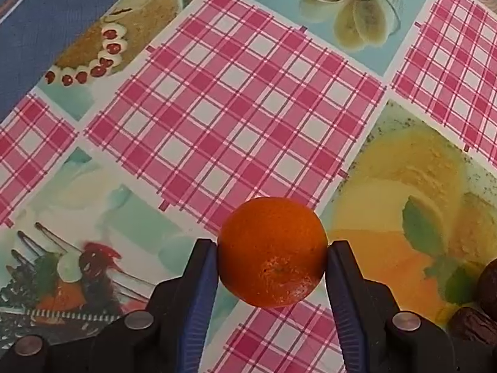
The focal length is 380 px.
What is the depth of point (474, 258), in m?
0.18
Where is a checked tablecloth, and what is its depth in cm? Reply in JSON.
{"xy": [236, 99], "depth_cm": 20.0}
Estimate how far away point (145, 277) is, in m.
0.16
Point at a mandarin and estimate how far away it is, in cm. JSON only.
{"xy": [272, 251], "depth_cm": 11.3}
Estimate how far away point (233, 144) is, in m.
0.19
